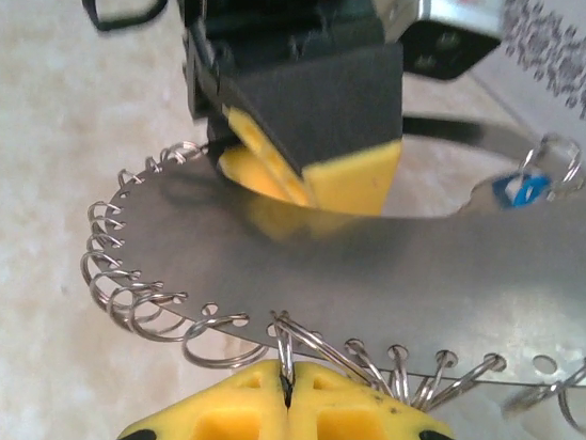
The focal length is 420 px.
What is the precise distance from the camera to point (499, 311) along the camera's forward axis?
10.4cm

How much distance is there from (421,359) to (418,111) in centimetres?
45.7

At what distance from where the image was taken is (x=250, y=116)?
12.7 cm

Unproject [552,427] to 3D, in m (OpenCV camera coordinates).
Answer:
(0.173, 0.138, 0.277)

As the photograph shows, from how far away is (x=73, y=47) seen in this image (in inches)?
17.26

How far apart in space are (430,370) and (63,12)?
55.7cm

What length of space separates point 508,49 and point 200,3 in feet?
1.919

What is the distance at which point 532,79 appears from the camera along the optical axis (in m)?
0.561

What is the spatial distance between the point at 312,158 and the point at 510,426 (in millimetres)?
252

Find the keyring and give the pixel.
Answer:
(285, 349)

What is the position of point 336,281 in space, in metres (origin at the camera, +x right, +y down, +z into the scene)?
(0.012, 0.017, 0.118)

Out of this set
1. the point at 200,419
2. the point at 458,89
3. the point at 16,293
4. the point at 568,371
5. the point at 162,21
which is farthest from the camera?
the point at 458,89

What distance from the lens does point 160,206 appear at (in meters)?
0.154

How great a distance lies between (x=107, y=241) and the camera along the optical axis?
14.2 cm

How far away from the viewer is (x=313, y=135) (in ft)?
0.415

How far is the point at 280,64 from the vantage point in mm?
128

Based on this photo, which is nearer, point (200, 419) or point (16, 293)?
point (200, 419)

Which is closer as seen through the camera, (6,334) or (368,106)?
(368,106)
